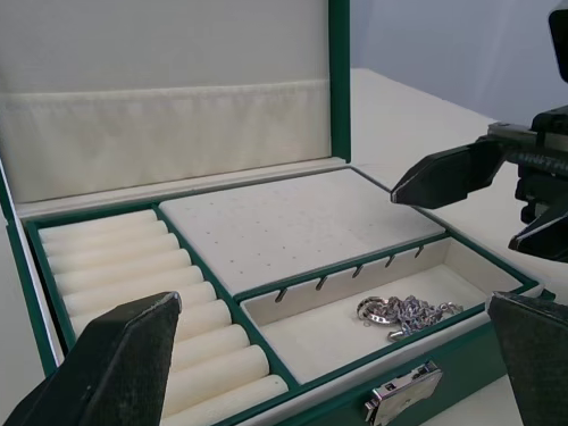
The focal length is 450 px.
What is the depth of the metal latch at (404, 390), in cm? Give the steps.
Real span ≈ 3.5 cm
Endpoints: (364, 417), (438, 368)
Span in pixels = √((438 - 364)² + (417 - 368)²) = 89 px
Depth = focal length × real span / span in pixels = 450 × 3.5 / 89 = 17.7 cm
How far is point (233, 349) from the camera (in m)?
0.18
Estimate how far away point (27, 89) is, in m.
0.22
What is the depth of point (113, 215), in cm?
24.7
